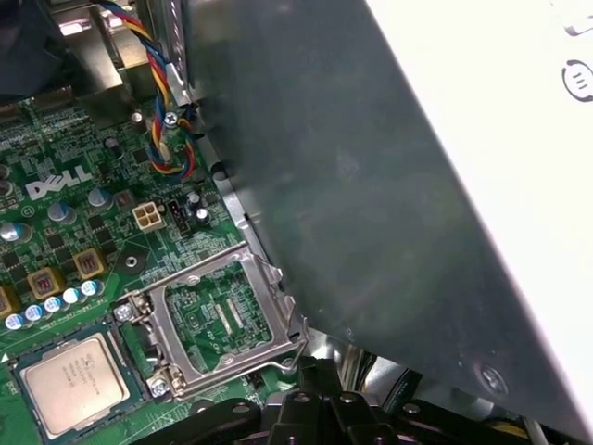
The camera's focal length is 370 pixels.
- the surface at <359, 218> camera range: 7 cm
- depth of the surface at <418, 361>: 8 cm
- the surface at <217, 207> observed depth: 18 cm
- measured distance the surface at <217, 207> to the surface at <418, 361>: 13 cm
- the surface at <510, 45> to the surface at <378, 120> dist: 2 cm
